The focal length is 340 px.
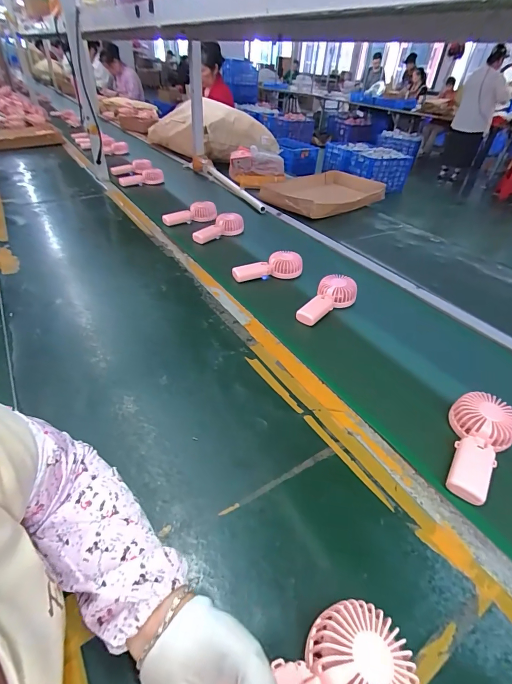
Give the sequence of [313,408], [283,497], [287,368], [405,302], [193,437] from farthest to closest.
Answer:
1. [405,302]
2. [287,368]
3. [313,408]
4. [193,437]
5. [283,497]

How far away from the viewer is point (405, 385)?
0.613 metres

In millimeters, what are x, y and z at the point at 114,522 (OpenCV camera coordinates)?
(-136, 173, 325)

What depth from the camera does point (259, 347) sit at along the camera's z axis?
0.642m

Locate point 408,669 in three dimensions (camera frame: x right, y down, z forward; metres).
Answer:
(0.125, 0.269, 0.278)

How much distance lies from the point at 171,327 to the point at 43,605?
48.4cm

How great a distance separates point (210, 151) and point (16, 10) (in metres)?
1.344

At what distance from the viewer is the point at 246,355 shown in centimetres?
62.6

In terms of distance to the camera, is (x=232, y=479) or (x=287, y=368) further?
(x=287, y=368)

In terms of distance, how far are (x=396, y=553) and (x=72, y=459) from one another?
368 mm

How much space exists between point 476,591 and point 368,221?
3.767 ft

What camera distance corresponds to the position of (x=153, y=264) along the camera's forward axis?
87.9cm

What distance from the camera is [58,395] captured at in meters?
0.523

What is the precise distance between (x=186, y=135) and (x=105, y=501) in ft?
5.517

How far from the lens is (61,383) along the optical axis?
0.547m

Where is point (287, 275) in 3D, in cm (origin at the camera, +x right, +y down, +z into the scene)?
(7.9, -16.9, 86.0)

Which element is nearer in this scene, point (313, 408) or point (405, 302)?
point (313, 408)

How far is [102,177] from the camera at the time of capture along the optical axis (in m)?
1.352

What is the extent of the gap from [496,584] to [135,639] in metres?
0.369

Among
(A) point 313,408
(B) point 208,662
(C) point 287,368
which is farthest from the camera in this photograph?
(C) point 287,368

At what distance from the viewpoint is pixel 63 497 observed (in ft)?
1.087

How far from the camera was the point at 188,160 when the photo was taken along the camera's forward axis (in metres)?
1.619

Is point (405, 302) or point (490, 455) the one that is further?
point (405, 302)
